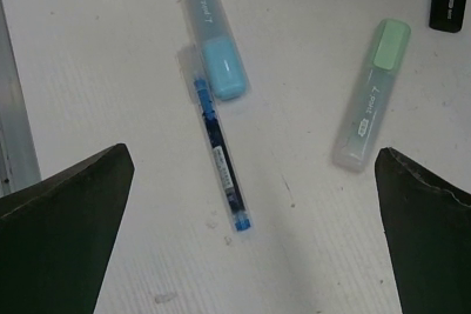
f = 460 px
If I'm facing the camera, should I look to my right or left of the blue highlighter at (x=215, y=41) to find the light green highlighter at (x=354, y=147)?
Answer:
left
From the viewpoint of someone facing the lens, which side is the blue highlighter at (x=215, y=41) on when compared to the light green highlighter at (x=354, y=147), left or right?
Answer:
right
